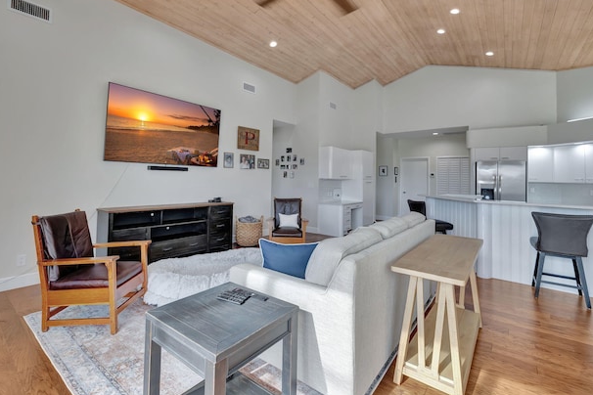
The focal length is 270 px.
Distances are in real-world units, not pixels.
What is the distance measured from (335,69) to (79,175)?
555 cm

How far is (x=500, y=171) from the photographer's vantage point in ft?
18.5

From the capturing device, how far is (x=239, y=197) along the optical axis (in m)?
5.56

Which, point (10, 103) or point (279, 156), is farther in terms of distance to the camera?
point (279, 156)

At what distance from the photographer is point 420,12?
4.41 metres

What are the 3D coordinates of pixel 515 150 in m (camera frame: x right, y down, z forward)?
(4.38, -0.96, 5.52)

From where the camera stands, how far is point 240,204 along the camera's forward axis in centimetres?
559

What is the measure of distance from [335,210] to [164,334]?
5.32 metres

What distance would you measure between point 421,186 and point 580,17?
17.2ft

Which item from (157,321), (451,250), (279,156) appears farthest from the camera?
(279,156)

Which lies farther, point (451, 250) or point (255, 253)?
point (255, 253)

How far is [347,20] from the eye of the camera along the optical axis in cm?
471

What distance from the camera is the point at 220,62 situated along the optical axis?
5.11m

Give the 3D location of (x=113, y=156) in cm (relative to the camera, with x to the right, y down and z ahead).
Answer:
(-257, -57, 377)

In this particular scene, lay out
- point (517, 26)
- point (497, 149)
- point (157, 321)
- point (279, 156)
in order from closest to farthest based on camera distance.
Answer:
point (157, 321), point (517, 26), point (497, 149), point (279, 156)

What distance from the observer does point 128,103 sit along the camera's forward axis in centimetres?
385

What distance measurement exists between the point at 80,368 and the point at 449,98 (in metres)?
7.89

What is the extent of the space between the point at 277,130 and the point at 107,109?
422 centimetres

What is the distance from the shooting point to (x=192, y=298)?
4.74 feet

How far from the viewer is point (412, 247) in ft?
7.38

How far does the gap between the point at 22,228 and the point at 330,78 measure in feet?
20.8

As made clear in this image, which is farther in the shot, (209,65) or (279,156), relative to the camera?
(279,156)

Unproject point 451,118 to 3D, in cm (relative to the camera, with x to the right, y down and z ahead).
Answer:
(375, -192, 663)
